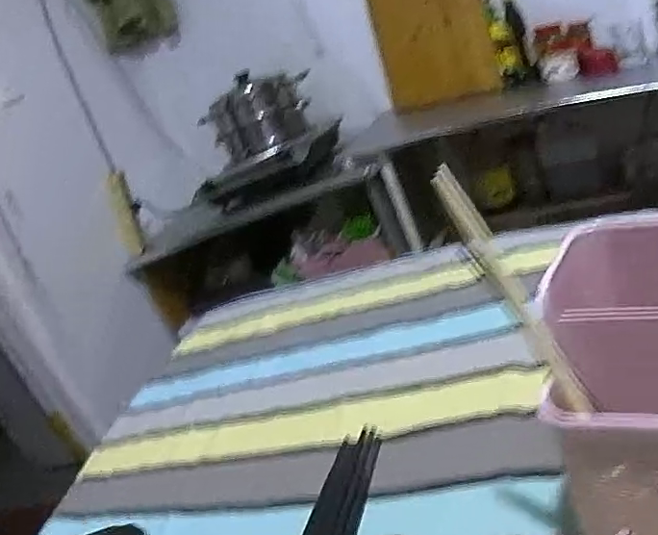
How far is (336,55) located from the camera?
1.66m

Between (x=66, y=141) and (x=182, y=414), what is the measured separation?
115.1 cm

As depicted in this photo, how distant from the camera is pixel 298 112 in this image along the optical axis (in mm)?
1494

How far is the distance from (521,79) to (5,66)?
1324mm

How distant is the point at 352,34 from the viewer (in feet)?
5.30

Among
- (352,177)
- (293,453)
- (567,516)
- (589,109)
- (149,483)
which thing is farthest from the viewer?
(589,109)

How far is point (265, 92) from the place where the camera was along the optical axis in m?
1.45

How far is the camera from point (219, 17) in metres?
1.69

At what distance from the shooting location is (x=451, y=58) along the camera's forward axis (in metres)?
1.50

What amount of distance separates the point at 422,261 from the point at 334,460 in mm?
300

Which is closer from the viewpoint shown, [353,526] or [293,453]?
[353,526]

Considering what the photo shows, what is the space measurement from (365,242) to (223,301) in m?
0.47

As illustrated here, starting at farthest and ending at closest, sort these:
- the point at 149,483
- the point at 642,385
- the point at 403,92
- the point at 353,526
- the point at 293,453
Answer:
the point at 403,92 > the point at 149,483 > the point at 293,453 > the point at 353,526 > the point at 642,385

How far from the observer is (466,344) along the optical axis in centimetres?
44.9

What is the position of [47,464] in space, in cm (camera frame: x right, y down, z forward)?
(-116.7, 70.4, 210.6)

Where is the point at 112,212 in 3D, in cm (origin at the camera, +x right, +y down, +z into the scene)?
(-58.4, -17.0, 152.4)

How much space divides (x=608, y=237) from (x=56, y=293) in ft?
4.48

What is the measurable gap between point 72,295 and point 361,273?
980 mm

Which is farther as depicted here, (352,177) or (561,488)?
(352,177)

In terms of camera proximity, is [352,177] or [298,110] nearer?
[352,177]

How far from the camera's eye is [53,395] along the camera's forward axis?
1405 millimetres

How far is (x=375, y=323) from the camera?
54.7cm

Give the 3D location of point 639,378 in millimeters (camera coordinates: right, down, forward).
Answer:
(116, 38, 197)
